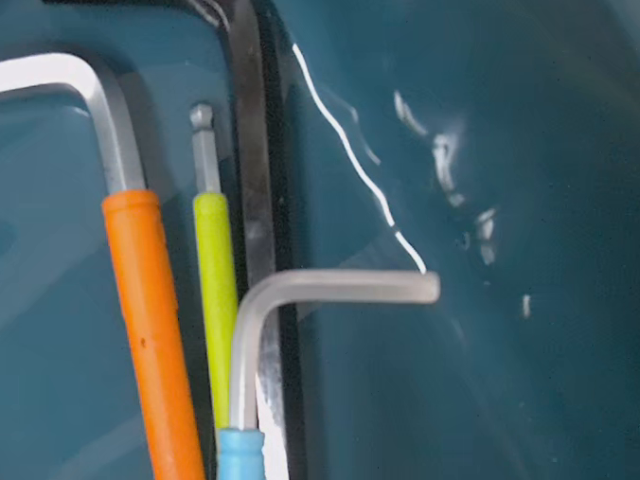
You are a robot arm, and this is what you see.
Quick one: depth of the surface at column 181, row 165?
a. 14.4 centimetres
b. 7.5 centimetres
a. 14.4 centimetres
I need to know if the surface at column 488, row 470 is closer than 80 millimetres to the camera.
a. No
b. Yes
a. No
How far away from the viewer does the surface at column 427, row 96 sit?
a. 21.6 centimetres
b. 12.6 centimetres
b. 12.6 centimetres
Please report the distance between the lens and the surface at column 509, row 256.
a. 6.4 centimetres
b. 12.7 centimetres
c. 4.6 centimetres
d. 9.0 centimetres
b. 12.7 centimetres
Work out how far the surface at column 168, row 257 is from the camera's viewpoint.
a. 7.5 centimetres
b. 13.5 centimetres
b. 13.5 centimetres
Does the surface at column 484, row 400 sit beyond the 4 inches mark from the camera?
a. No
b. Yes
b. Yes
